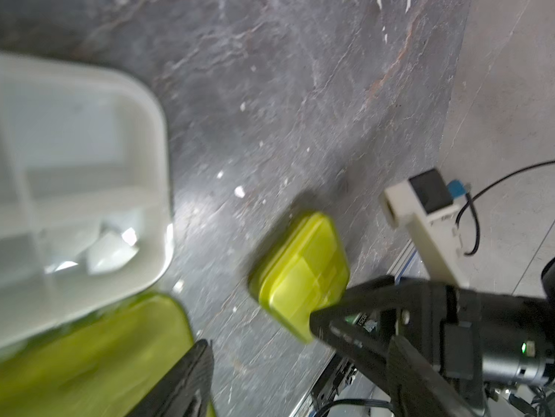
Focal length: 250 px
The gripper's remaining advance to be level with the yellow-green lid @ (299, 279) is 6 cm.
